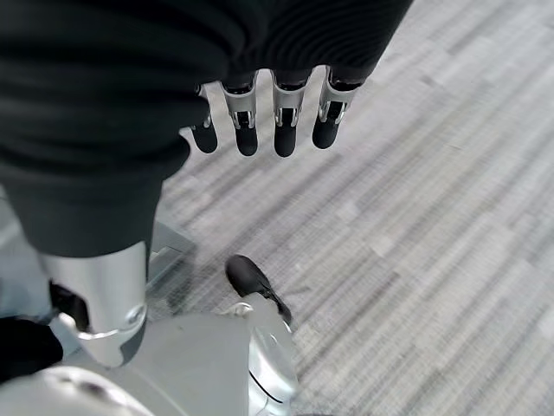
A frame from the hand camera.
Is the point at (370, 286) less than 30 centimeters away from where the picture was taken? no
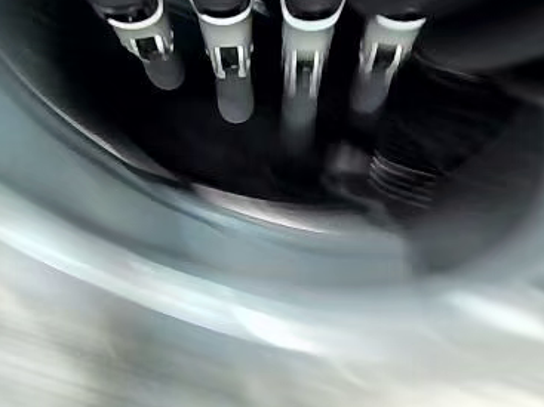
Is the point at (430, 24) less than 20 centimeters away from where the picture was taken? yes
